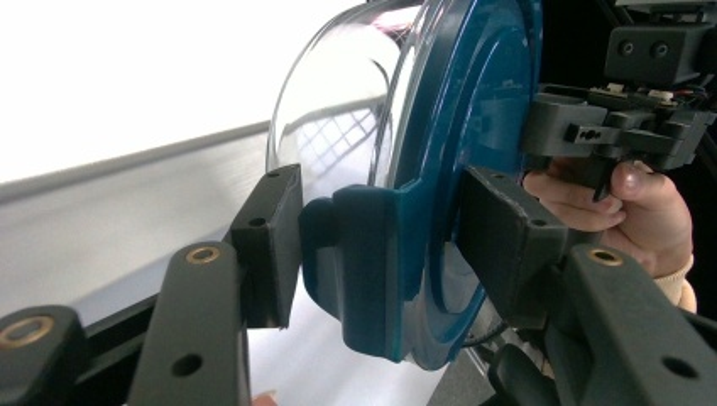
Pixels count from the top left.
The surface at 405,391 lies at roughly 42.3cm from the camera.
The direct distance between the surface at 405,391 and the surface at 634,56 works out to 38.5cm.
Of the surface at 420,291 and the surface at 634,56, the camera is closer to the surface at 420,291.
